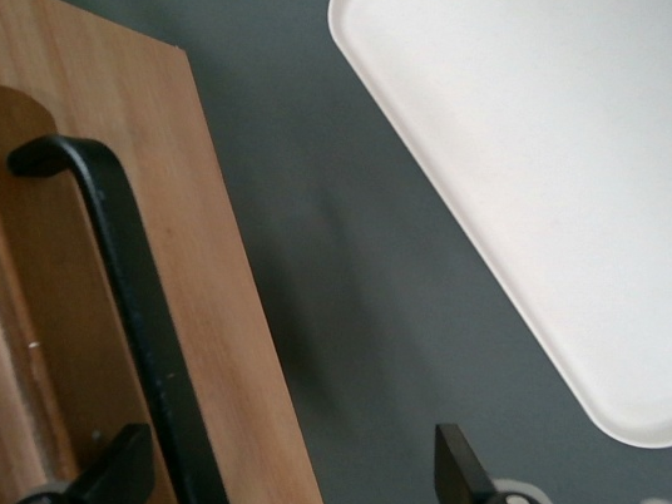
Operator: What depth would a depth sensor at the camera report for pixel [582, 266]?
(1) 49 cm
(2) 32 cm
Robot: 2
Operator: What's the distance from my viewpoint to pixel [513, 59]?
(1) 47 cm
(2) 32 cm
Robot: 2
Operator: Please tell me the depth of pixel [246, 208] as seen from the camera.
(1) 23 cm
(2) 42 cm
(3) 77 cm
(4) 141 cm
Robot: 2
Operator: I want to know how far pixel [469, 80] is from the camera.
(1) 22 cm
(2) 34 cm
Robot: 2
